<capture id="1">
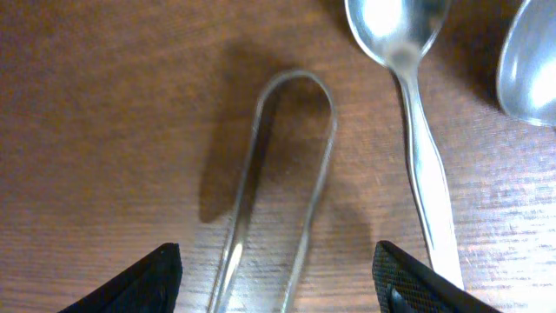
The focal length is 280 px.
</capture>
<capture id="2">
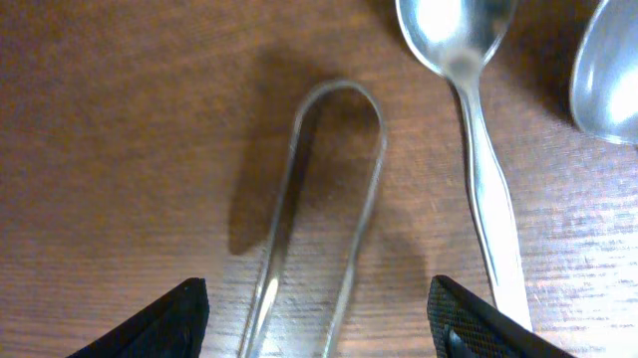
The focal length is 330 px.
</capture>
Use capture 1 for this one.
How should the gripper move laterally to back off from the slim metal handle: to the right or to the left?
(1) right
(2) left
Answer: 2
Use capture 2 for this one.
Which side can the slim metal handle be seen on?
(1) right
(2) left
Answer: 1
